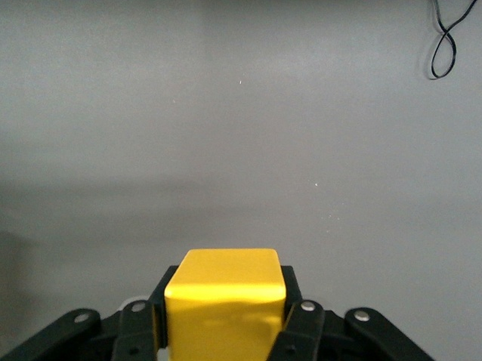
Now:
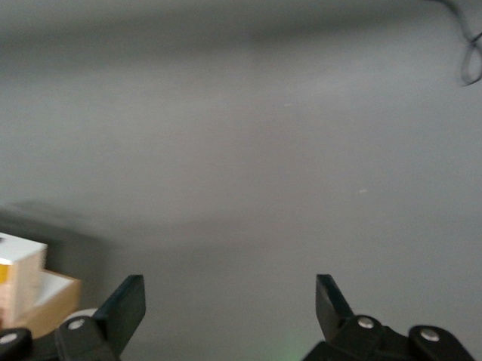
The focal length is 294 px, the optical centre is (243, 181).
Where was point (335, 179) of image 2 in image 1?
[288, 170]
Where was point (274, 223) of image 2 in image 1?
[219, 214]
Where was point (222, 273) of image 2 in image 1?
[161, 264]
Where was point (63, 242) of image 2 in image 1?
out of view
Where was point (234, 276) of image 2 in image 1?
hidden
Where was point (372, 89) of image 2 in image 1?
[336, 73]
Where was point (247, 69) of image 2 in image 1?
[196, 35]
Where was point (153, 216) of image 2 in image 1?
[82, 199]
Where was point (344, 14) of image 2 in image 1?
out of view
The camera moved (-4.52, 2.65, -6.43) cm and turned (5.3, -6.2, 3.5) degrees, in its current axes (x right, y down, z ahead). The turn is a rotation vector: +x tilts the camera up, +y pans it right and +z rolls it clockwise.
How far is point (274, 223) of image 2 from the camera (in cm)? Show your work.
Match in image 1: (219, 214)
Lens distortion: small
Corrected for the turn = (219, 214) rotated by (-5.3, 6.2, -3.5) degrees = (254, 242)
Shift in x = 254 − 274 = -20 px
Pixels from centre = 254 − 243 = 11 px
Depth = (focal length × move right − pixels from centre × move ahead) ÷ shift = (294 × (-4.52) − 11 × (-6.43)) ÷ (-20) = (-1328.88 − (-70.73)) ÷ (-20) = -1258.15 ÷ (-20) = 62.9 cm
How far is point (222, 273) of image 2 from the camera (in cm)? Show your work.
Match in image 1: (161, 264)
Lens distortion: small
Corrected for the turn = (161, 264) rotated by (-5.3, 6.2, -3.5) degrees = (198, 296)
Shift in x = 198 − 222 = -24 px
Pixels from centre = 198 − 243 = -45 px
Depth = (focal length × move right − pixels from centre × move ahead) ÷ shift = (294 × (-4.52) − (-45) × (-6.43)) ÷ (-24) = (-1328.88 − 289.35) ÷ (-24) = -1618.23 ÷ (-24) = 67.4 cm
